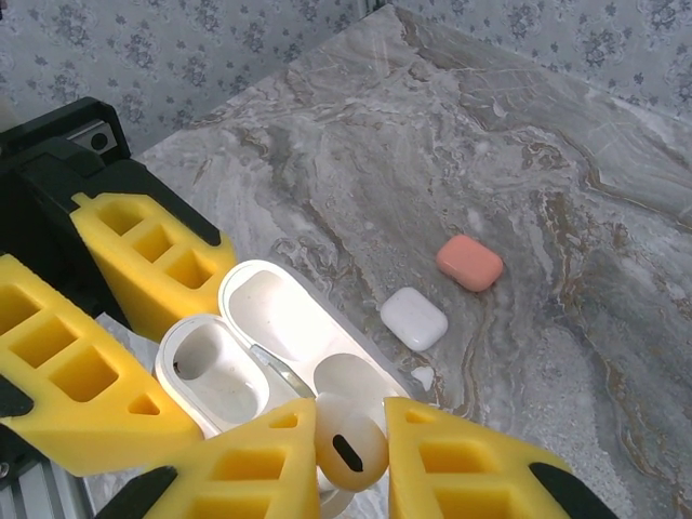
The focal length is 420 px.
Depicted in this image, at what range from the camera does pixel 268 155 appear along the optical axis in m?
0.57

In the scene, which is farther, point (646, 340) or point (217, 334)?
point (646, 340)

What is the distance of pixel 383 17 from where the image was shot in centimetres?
71.3

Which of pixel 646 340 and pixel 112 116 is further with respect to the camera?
pixel 646 340

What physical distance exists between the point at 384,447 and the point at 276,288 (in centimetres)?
4.4

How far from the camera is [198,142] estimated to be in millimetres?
618

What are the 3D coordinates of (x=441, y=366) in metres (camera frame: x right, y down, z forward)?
(0.082, 0.094, 0.372)

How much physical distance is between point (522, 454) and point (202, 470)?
0.05m

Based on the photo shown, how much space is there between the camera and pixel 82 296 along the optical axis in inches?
5.81

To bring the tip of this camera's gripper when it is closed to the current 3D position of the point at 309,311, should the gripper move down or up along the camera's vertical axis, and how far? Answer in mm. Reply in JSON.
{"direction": "up", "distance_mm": 23}

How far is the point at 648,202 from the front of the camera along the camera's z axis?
422mm

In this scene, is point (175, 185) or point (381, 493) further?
point (175, 185)

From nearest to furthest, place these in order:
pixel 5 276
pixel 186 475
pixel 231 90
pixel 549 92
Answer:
pixel 186 475 < pixel 5 276 < pixel 549 92 < pixel 231 90

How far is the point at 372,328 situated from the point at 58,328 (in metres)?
0.32

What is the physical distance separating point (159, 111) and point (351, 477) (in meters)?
0.72

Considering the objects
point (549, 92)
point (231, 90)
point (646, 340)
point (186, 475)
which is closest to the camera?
point (186, 475)

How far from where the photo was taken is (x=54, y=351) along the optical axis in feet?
0.32

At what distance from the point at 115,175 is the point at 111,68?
597 millimetres

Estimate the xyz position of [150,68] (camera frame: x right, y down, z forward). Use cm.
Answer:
(-29.8, -28.7, 63.1)

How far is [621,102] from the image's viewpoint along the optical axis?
50.5 cm

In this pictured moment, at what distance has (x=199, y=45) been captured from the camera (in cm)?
65.3

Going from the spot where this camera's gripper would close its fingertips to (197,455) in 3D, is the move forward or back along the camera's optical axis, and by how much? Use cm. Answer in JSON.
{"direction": "back", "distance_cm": 2.6}

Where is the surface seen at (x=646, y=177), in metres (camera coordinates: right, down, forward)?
(0.313, -0.085, 0.439)

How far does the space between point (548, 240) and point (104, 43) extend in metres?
0.62

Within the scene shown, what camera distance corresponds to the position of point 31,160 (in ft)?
0.40

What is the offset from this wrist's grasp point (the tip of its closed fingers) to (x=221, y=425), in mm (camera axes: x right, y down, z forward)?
(-30, 3, 3)

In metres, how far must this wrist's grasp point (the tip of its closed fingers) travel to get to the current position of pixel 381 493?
0.28
